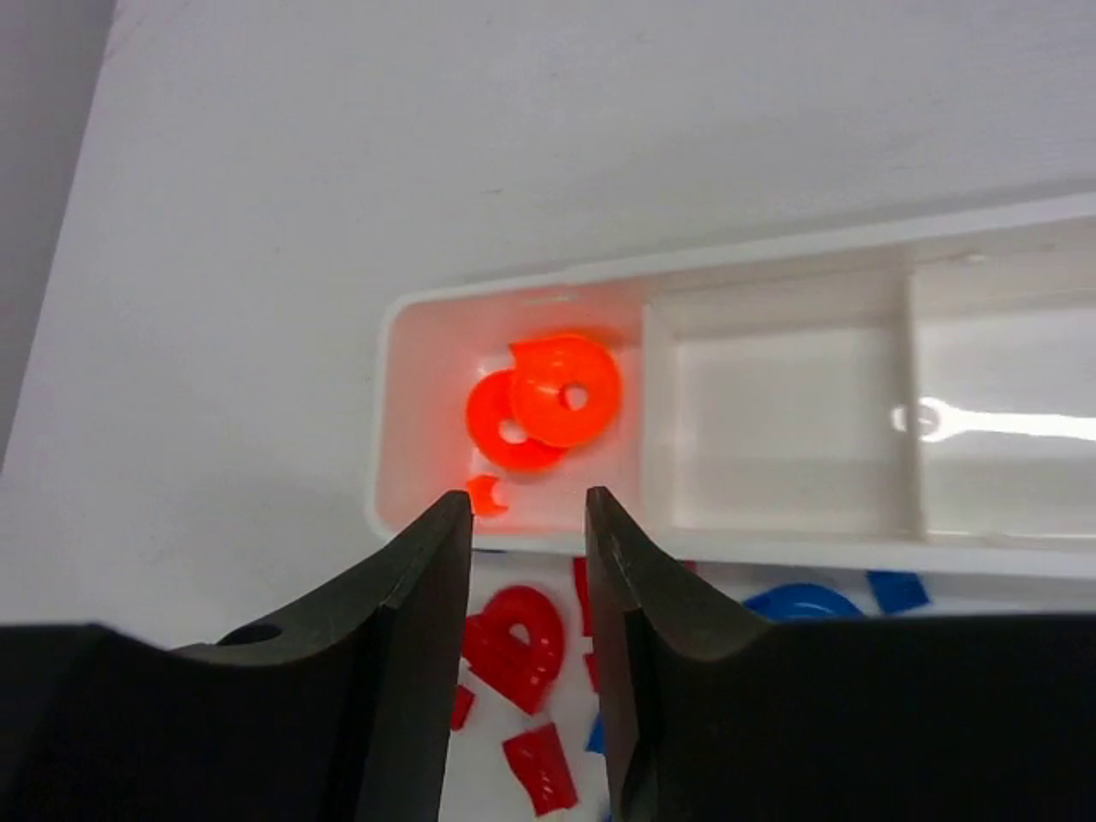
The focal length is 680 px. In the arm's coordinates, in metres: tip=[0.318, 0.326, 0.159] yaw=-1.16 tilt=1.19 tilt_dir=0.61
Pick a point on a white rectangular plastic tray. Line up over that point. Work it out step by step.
White rectangular plastic tray: pixel (778, 360)
Spot straight below the gripper: (691, 543)
Offset right in the image ≈ 0.039 m
Offset up in the image ≈ 0.068 m
Image right, in the arm's axes = (cos(yaw), sin(yaw)) = (cos(-1.16), sin(-1.16)) = (0.399, -0.917)
Image up, in the arm's axes = (-sin(yaw), cos(yaw)) = (0.917, 0.399)
Move = offset right × image right + offset up × image up = 0.039 × (0.399, -0.917) + 0.068 × (0.917, 0.399) = (0.078, -0.009) m
Goal = tip + move = (0.318, 0.326) + (0.078, -0.009) = (0.396, 0.317) m
Distance to move = √(0.078² + (-0.009)²) = 0.079 m
Lined up before moving (within 0.02 m)? 0.079 ≥ 0.02, so no
